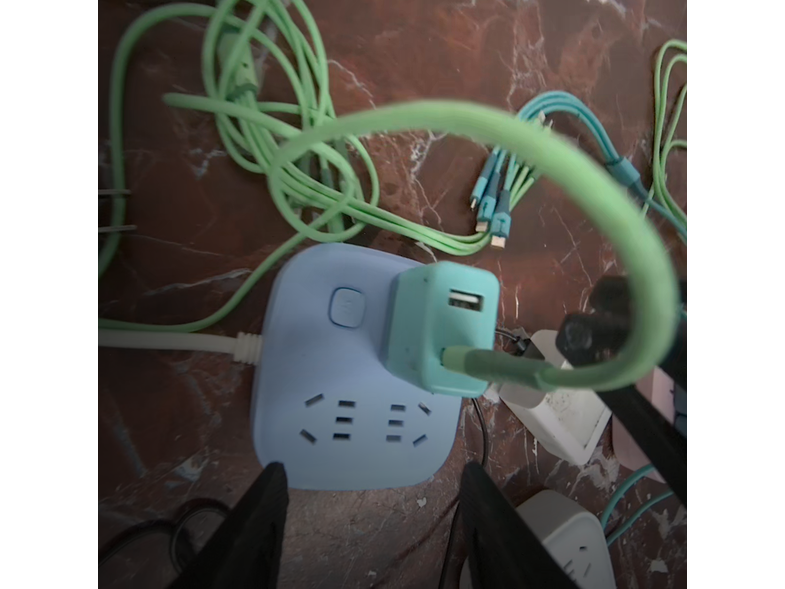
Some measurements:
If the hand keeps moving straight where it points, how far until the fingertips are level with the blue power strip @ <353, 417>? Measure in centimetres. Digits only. 4.3
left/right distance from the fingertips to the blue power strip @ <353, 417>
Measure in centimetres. left by 0.8
